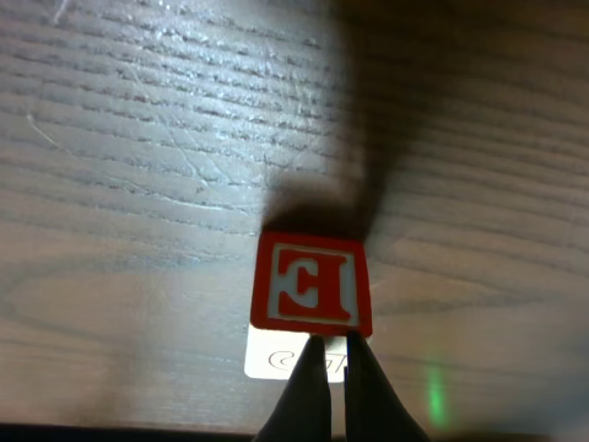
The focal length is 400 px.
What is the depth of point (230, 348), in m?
0.167
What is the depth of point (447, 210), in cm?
10.6
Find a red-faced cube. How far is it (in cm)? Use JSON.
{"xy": [312, 300], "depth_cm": 9.7}
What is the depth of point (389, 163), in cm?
9.4
